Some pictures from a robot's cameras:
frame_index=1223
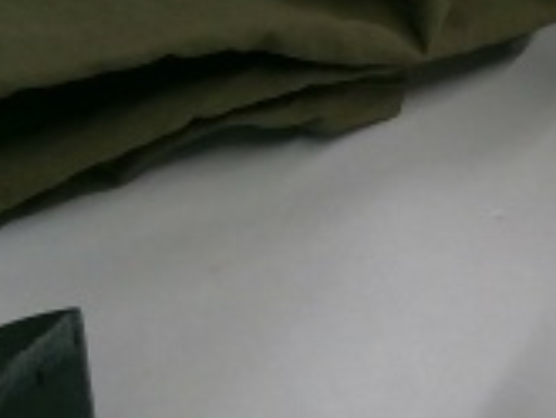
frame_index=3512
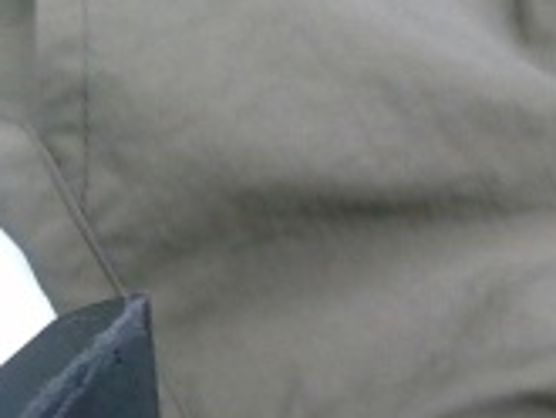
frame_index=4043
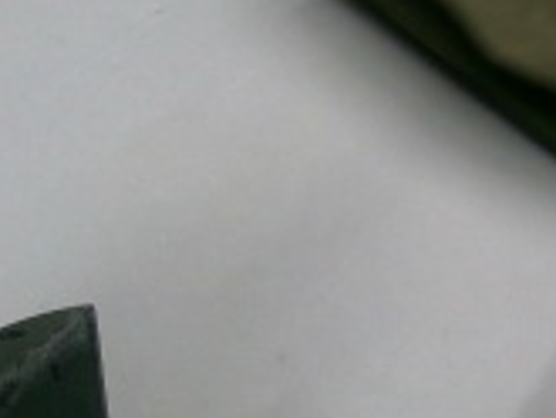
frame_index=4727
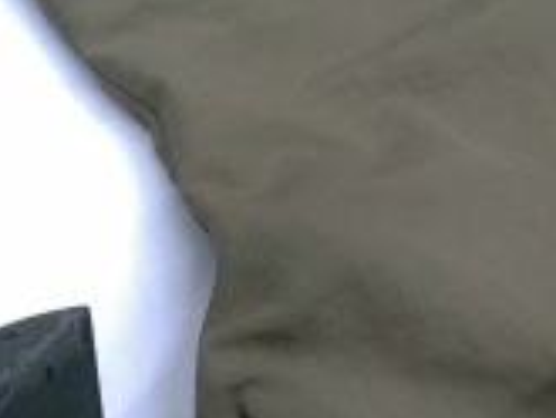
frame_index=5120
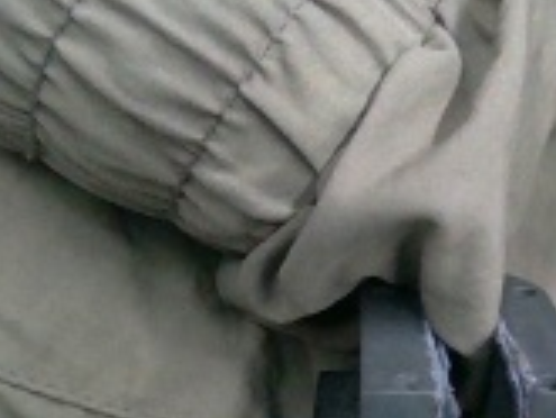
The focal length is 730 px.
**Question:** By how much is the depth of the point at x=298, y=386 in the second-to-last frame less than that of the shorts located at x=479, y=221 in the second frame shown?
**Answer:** 1.5 inches.

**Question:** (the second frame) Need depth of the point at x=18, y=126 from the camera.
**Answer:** 6.9 inches.

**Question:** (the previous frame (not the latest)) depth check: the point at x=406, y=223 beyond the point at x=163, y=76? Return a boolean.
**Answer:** False

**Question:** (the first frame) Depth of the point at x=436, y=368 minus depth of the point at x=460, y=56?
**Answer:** -2.9 inches.

